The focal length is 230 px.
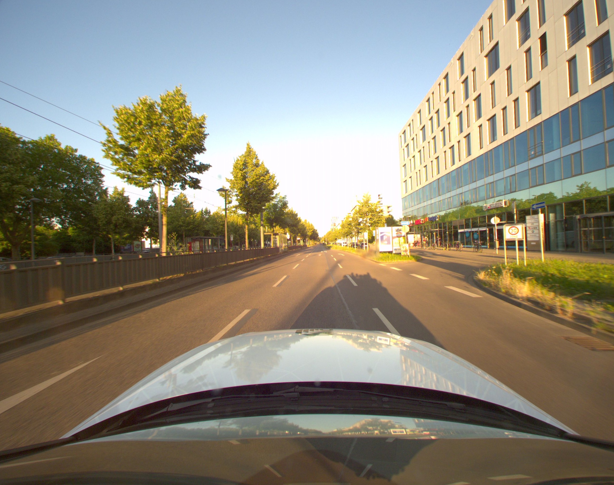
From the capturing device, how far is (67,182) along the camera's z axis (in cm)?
2724

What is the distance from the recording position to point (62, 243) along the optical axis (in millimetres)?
47719

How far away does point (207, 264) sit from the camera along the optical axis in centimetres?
1124

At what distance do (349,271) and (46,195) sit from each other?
32718mm

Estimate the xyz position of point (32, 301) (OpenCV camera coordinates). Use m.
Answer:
(-5.21, 1.11, 4.49)

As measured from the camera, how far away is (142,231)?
4208cm

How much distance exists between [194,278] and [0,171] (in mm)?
25793

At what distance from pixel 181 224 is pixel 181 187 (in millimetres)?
20274

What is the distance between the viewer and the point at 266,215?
27573mm

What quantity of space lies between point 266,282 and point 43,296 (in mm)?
5656

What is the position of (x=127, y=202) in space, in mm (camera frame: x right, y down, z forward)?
(-15618, -3389, 20364)

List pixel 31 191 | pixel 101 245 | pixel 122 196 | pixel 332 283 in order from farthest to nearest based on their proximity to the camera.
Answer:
pixel 101 245 > pixel 31 191 > pixel 122 196 > pixel 332 283

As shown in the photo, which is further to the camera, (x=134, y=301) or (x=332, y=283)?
(x=332, y=283)

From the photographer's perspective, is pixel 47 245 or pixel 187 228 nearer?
pixel 187 228

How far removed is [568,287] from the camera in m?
5.28

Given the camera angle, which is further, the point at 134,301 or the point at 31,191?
the point at 31,191

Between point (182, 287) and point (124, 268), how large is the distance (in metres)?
1.80

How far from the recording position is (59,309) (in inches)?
188

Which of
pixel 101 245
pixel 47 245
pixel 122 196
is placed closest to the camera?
pixel 122 196

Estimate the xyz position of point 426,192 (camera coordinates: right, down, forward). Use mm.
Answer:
(21138, -8735, 40315)

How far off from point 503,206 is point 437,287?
23.2 metres

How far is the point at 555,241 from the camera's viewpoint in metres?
18.4

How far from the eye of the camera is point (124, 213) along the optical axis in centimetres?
1965
